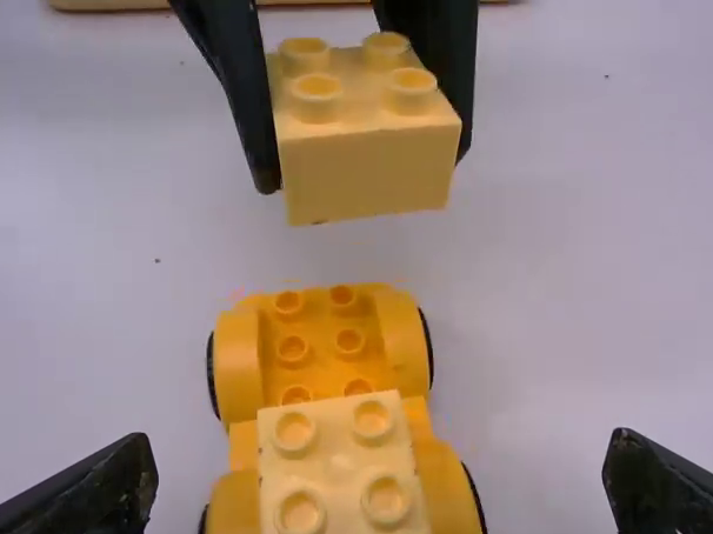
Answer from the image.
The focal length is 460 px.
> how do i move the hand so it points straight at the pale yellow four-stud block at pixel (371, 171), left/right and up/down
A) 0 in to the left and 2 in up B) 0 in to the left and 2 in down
A)
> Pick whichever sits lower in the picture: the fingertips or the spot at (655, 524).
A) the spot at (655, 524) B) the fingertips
A)
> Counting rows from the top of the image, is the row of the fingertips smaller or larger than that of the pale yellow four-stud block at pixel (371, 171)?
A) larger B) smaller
A)
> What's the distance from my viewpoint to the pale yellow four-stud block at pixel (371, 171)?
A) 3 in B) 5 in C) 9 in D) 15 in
A)
